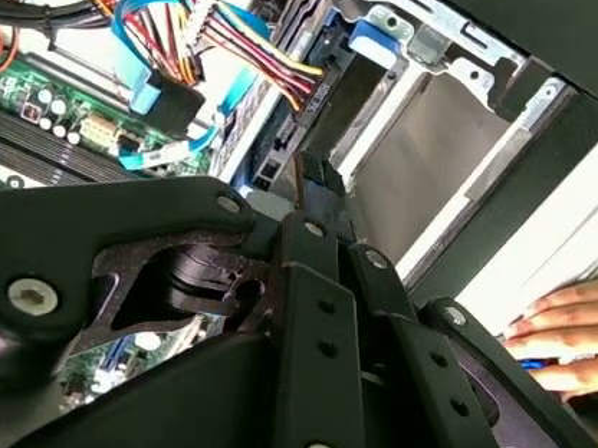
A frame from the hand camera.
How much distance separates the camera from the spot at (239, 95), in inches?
11.2 in
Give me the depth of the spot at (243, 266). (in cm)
11.3 cm
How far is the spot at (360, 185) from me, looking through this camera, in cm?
37.9 cm
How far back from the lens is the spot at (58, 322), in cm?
6.8 cm
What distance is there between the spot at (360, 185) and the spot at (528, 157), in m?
0.179 m
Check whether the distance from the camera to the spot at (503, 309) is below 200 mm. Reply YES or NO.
NO
